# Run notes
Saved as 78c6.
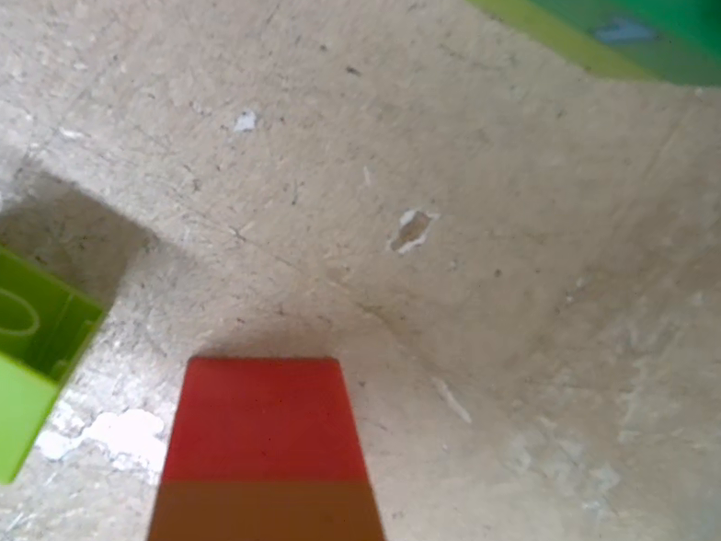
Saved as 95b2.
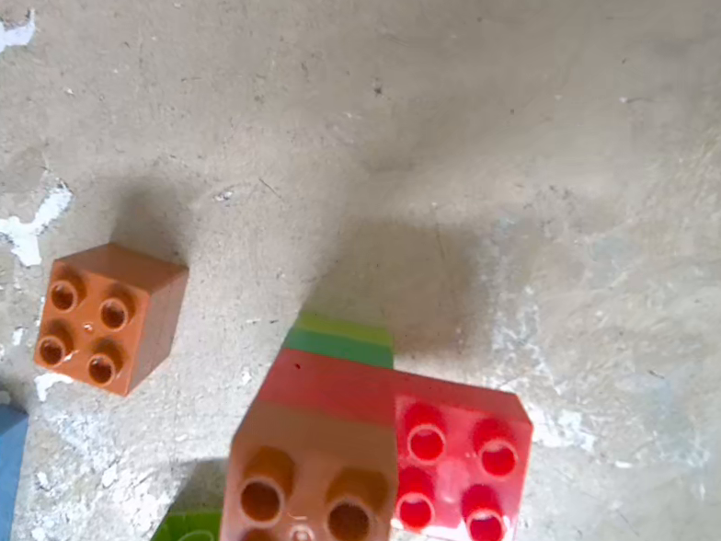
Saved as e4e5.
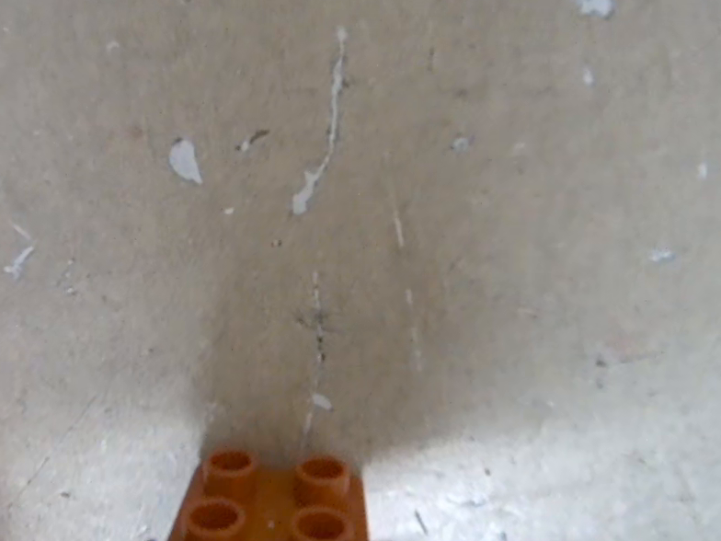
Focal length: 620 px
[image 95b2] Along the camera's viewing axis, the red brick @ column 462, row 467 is 16 cm out.
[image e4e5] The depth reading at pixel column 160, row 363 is 11 cm.
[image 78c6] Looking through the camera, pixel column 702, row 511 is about 16 cm away.
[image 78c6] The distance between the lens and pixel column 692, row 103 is 13 cm.
